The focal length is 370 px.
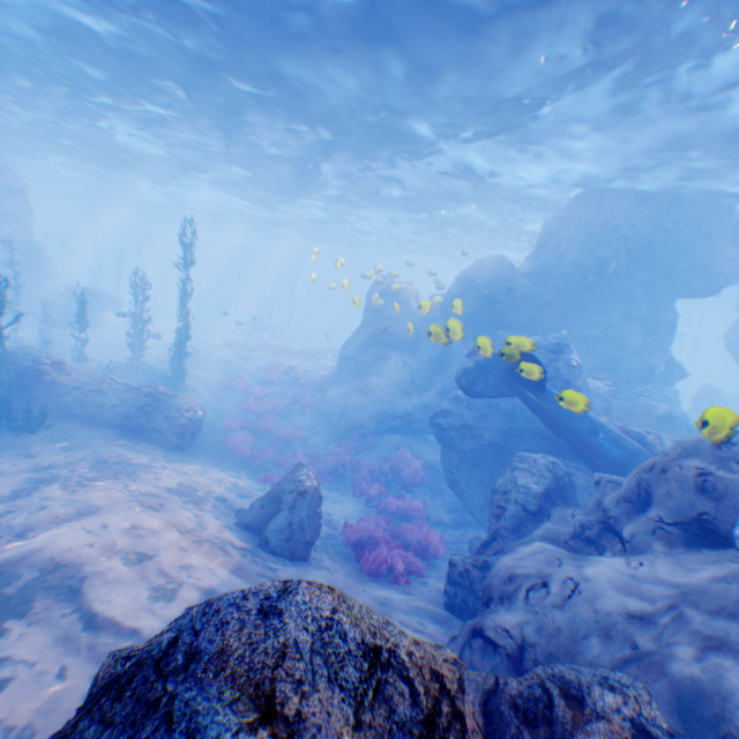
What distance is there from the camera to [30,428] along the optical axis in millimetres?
10359

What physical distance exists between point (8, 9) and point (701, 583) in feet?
75.5

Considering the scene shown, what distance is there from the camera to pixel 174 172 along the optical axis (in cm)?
2848

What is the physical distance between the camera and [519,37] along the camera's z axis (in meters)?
10.1

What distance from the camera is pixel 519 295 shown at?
61.7ft

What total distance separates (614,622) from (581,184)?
20706 mm

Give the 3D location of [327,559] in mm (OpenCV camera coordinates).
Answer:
(-1000, 4506, 8766)

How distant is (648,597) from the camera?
4492 mm

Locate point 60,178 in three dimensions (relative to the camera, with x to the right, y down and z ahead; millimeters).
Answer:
(-30904, -19120, 36969)

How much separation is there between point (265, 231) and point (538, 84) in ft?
143

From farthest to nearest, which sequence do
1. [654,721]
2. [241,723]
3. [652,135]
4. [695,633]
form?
[652,135] → [695,633] → [654,721] → [241,723]

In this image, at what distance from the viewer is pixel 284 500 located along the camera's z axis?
8805mm

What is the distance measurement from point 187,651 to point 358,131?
64.7ft

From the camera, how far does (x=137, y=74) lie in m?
15.1

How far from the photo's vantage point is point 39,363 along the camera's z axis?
39.8ft

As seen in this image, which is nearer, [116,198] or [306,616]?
[306,616]

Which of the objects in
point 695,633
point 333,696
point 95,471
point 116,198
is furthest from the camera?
point 116,198

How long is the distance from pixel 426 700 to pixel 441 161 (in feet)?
69.8

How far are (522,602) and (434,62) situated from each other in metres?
14.5

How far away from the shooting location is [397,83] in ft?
42.7

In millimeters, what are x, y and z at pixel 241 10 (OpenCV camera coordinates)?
(-3712, -10431, 10750)

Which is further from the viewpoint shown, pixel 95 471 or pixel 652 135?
pixel 652 135
